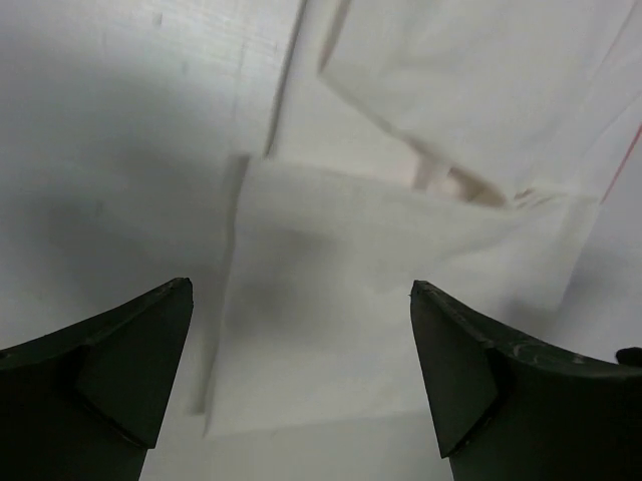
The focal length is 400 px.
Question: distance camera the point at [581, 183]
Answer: 28.9 centimeters.

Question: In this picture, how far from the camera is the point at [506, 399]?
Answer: 7.4 centimeters.

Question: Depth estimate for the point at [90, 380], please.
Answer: 8.5 centimeters.

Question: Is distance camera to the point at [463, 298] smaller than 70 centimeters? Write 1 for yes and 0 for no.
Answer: 1

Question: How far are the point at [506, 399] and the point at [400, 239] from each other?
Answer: 17.7 centimeters.

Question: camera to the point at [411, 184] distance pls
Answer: 23.4 centimeters.

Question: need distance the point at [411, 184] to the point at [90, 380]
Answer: 19.5 centimeters.

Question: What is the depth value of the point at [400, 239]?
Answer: 24.8 centimeters.

